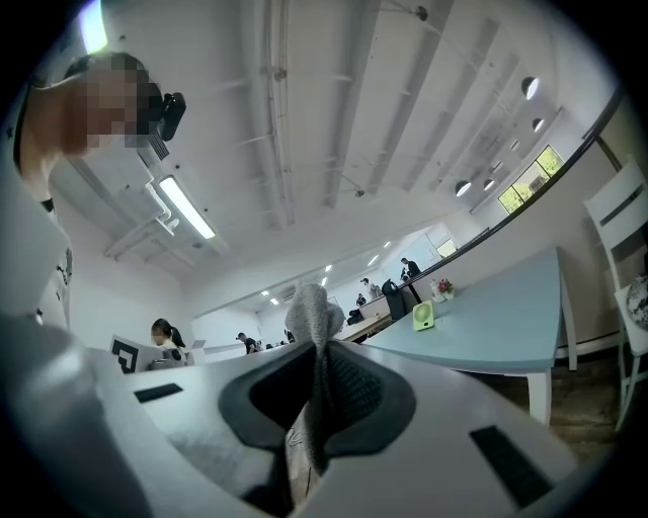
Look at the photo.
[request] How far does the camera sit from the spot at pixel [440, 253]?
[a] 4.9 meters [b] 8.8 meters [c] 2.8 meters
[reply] [a] 4.9 meters
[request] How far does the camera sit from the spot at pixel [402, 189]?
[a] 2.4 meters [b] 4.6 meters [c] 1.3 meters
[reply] [b] 4.6 meters
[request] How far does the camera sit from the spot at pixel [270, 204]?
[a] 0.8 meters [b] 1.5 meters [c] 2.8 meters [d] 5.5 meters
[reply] [c] 2.8 meters
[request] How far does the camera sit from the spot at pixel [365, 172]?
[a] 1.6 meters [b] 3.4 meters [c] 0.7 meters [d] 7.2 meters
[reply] [b] 3.4 meters
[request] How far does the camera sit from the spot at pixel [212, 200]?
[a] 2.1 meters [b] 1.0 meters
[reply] [a] 2.1 meters
